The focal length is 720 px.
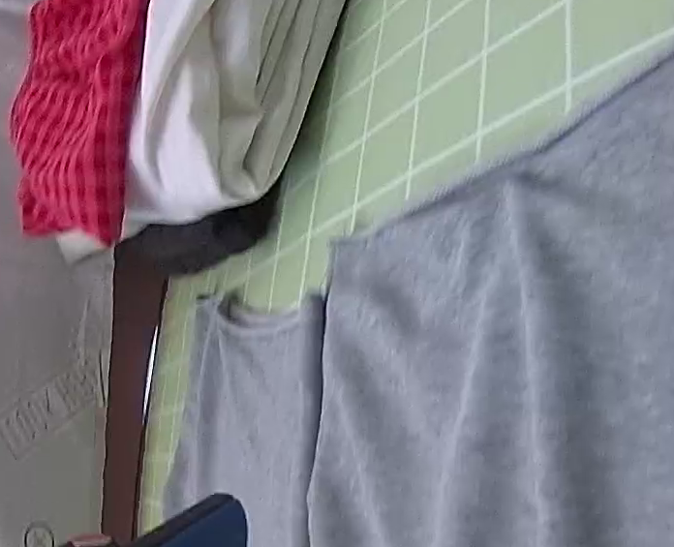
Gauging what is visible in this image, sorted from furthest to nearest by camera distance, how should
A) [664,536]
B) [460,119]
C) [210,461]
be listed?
[210,461]
[460,119]
[664,536]

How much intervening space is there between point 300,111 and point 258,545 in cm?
24.2

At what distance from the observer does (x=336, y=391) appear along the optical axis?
0.30 m

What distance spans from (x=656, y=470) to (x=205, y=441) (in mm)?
357

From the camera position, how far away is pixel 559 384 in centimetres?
18.5

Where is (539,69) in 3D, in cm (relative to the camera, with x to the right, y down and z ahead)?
(7.0, -7.4, 24.4)

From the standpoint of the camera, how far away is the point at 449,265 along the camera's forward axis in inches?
10.07

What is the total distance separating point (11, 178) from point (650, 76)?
23.81 inches

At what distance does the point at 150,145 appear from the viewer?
401 millimetres

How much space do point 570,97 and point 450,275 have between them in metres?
0.08

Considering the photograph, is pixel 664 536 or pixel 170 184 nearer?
pixel 664 536

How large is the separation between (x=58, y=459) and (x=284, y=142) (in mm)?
368

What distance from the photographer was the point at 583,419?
0.18 m

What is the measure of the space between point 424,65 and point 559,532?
0.745 feet

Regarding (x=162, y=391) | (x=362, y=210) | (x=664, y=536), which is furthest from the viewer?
(x=162, y=391)

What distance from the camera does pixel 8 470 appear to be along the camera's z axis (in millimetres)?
560

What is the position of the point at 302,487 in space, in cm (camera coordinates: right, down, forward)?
(-1.7, 9.5, 31.6)

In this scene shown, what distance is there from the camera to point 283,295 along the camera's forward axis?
41.0 cm

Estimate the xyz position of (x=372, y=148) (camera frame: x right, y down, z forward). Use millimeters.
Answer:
(16, -61, 351)

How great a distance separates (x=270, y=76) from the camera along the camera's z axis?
41.0 centimetres

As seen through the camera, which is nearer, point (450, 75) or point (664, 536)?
point (664, 536)

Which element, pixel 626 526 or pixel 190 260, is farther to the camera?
pixel 190 260

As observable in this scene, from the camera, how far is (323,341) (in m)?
0.33
